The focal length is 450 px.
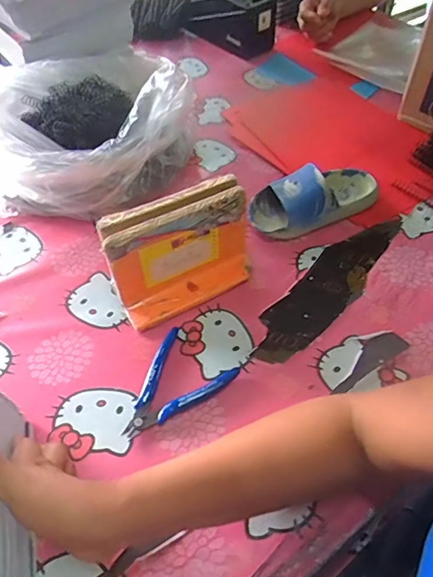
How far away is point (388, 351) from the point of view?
0.47 metres

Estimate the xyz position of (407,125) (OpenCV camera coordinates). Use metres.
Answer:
(0.300, -0.257, 0.712)

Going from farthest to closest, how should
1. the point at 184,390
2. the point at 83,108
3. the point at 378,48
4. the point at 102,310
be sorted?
the point at 378,48 → the point at 83,108 → the point at 102,310 → the point at 184,390

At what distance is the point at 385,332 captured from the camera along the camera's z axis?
0.48 metres

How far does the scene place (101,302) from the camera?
0.52 meters

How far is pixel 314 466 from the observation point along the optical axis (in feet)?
1.13

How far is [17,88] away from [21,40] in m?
0.15

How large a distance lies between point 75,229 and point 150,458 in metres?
0.32

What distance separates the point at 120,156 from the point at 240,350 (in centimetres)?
28.1

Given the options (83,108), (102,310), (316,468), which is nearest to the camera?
(316,468)

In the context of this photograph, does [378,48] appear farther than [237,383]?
Yes

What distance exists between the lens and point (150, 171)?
0.60m

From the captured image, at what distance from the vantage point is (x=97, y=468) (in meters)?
0.41

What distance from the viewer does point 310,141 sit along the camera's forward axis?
2.837 feet

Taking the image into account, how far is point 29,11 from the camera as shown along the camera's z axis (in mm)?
660

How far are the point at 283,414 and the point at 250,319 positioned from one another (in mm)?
163

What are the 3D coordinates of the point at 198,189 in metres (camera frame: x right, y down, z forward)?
(-0.019, -0.105, 0.476)

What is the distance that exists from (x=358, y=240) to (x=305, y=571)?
14.63 inches

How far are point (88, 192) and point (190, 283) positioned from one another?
0.19 metres

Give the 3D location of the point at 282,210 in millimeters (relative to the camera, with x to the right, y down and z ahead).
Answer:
(85, -101, 583)

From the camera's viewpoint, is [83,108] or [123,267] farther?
[83,108]

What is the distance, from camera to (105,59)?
712mm
